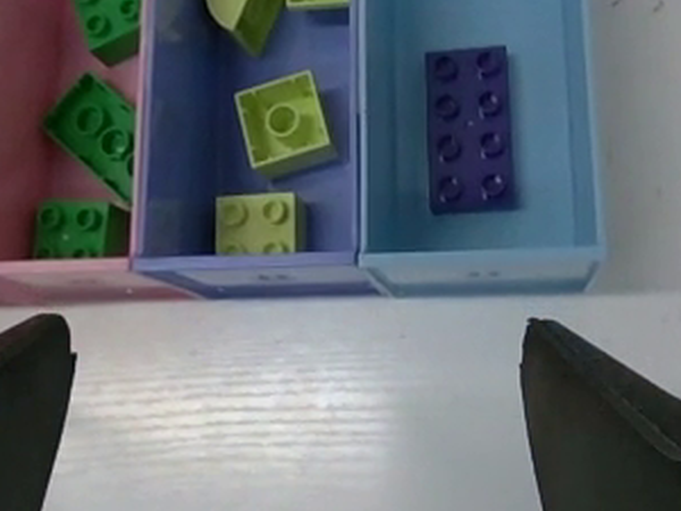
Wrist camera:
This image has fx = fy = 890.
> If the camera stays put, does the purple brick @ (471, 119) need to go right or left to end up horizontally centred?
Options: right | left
left
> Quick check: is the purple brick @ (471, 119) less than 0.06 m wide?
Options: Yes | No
Yes
